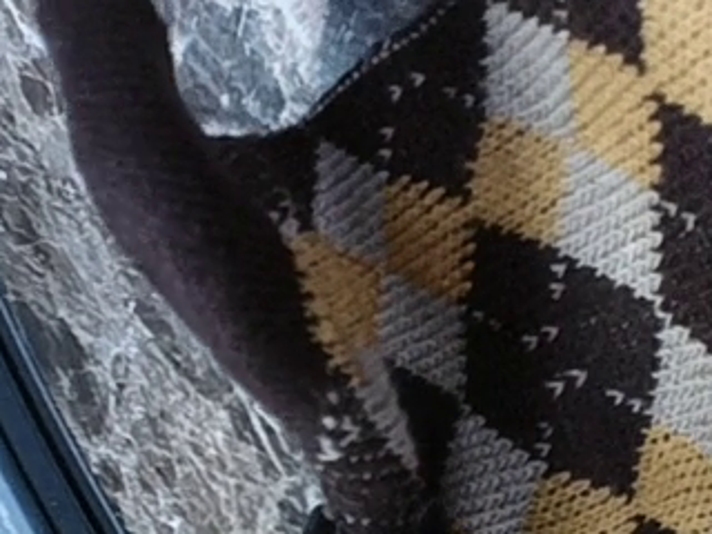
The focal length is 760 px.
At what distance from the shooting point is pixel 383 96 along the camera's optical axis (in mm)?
86

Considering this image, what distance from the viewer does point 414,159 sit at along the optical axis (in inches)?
3.37

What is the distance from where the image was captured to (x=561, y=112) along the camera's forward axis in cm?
7.4

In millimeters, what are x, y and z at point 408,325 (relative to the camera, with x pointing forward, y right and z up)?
(88, 6, -7)

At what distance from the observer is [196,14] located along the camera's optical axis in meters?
0.12

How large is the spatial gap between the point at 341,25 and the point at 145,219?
0.153ft

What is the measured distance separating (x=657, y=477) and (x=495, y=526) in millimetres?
21

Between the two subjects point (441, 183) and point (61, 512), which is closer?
point (441, 183)

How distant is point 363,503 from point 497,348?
0.03m

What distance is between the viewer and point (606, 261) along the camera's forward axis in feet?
0.25

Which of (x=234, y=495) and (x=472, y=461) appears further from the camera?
(x=234, y=495)

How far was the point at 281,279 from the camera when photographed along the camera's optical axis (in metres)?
0.07

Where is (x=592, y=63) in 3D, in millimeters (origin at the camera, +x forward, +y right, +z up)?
(70, 23, 20)

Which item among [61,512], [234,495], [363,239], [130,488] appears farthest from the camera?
[61,512]

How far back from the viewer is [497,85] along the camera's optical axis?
0.255 feet

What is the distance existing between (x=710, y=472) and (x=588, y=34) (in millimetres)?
47

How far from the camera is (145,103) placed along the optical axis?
0.07m

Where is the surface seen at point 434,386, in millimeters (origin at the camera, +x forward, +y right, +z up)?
(88, 9, -14)

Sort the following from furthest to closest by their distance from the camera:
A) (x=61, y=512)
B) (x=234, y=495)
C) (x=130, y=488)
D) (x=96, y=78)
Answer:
(x=61, y=512) > (x=130, y=488) > (x=234, y=495) > (x=96, y=78)

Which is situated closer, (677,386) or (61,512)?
(677,386)

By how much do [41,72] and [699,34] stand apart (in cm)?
13.3

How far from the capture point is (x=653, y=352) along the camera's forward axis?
2.93 inches
